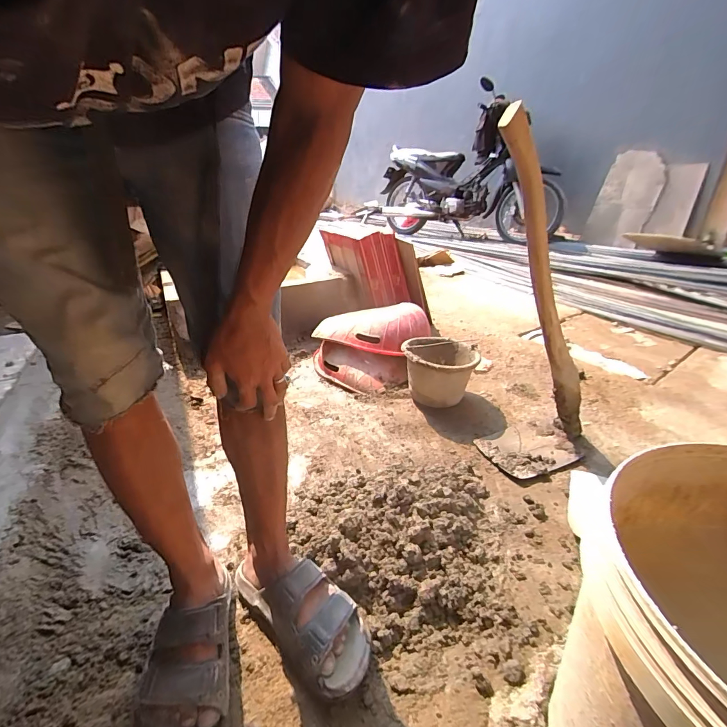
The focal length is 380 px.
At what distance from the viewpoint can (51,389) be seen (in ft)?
3.28

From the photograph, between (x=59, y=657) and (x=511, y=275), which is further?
(x=511, y=275)

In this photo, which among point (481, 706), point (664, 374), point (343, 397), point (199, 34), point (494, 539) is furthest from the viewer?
point (664, 374)

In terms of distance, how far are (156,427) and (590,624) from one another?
0.54 metres

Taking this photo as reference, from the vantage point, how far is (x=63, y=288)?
0.40m

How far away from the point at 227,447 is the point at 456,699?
0.47 m

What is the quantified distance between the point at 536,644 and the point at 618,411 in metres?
0.77

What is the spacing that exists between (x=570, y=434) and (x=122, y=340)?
1.00 metres

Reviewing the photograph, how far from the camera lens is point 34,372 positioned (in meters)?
1.05

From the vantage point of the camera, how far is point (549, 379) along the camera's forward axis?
123.4cm

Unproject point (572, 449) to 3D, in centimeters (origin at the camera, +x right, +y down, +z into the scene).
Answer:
(50.9, 20.8, 92.6)

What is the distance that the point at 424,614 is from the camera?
593mm

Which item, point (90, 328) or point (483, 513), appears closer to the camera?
point (90, 328)

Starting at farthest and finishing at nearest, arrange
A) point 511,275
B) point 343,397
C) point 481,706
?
1. point 511,275
2. point 343,397
3. point 481,706

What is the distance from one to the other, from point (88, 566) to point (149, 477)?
1.000ft

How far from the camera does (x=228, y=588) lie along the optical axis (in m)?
0.63

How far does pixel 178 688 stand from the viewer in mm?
465

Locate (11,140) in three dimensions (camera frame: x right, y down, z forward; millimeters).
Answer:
(-323, -205, 349)

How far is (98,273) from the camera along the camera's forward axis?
1.333ft

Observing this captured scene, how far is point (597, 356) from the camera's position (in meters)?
1.45

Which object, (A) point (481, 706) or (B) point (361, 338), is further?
(B) point (361, 338)

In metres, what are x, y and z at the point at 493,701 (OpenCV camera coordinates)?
(0.172, 0.449, 0.505)

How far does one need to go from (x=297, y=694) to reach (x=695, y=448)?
0.58m
